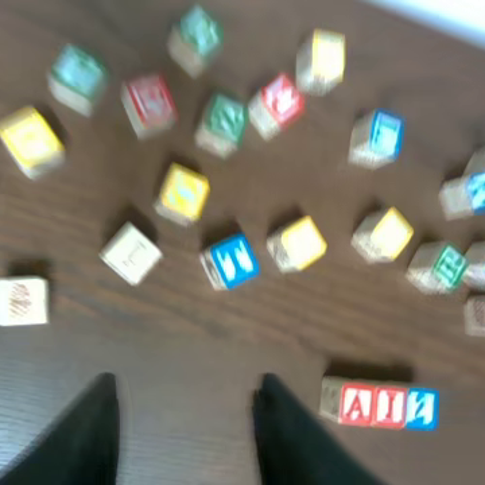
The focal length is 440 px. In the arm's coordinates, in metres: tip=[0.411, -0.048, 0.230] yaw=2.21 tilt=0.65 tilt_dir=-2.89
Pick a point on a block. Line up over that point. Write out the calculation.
Block: pixel (131, 255)
Where the gripper would land: (92, 331)
Error right in the image ≈ 0.021 m
Error up in the image ≈ 0.054 m
Image right, in the arm's axes = (cos(yaw), sin(yaw)) = (cos(2.21), sin(2.21)) = (-0.597, 0.803)
Image up, in the arm's axes = (-sin(yaw), cos(yaw)) = (-0.803, -0.597)
Move = error right × image right + error up × image up = 0.021 × (-0.597, 0.803) + 0.054 × (-0.803, -0.597) = (-0.056, -0.015) m
Goal = tip + move = (0.411, -0.048) + (-0.056, -0.015) = (0.355, -0.063) m
Length of the move = √((-0.056)² + (-0.015)²) = 0.058 m
Lined up before moving (within 0.02 m)? 0.058 ≥ 0.02, so no
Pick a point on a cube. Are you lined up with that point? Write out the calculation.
Cube: pixel (278, 101)
Where the gripper would land: (92, 331)
Error right in the image ≈ 0.136 m
Error up in the image ≈ 0.181 m
Image right, in the arm's axes = (cos(yaw), sin(yaw)) = (cos(2.21), sin(2.21)) = (-0.597, 0.803)
Image up, in the arm's axes = (-sin(yaw), cos(yaw)) = (-0.803, -0.597)
Move = error right × image right + error up × image up = 0.136 × (-0.597, 0.803) + 0.181 × (-0.803, -0.597) = (-0.227, 0.001) m
Goal = tip + move = (0.411, -0.048) + (-0.227, 0.001) = (0.184, -0.047) m
Length of the move = √((-0.227)² + 0.001²) = 0.227 m
Lined up (within 0.02 m)? 0.227 ≥ 0.02, so no
